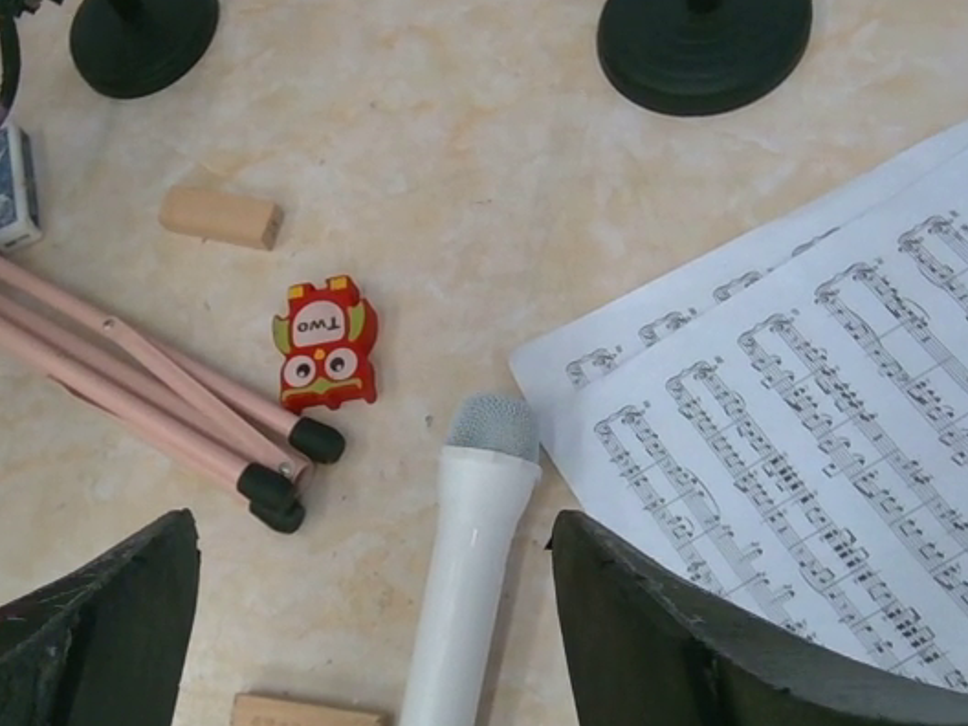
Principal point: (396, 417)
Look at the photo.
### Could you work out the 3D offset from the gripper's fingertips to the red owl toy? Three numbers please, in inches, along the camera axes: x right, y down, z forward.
(-1.3, -2.6, 10.8)

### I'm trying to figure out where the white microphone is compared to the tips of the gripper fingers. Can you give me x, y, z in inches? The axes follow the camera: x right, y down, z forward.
(1.8, 0.1, 7.9)

